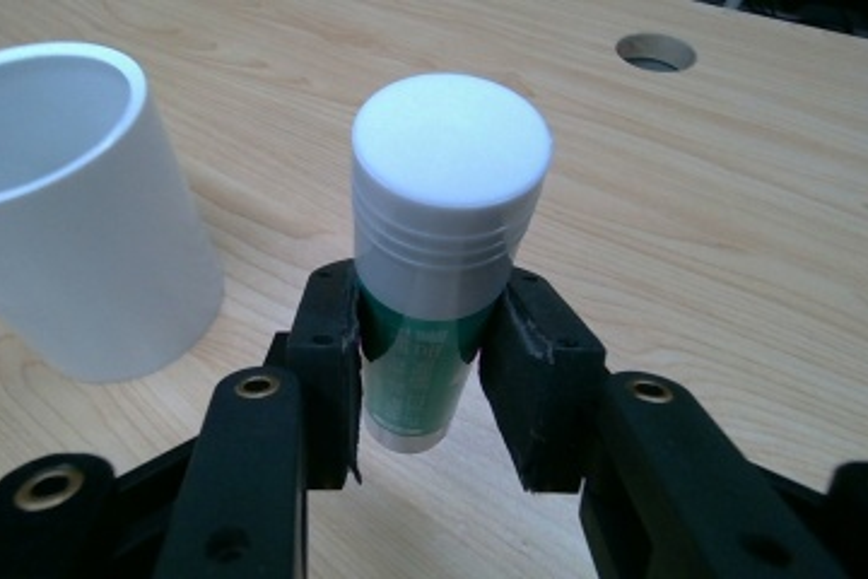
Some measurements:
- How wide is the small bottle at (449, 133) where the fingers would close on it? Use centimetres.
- 2.4 cm
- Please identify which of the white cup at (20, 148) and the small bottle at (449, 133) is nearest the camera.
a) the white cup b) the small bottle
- b) the small bottle
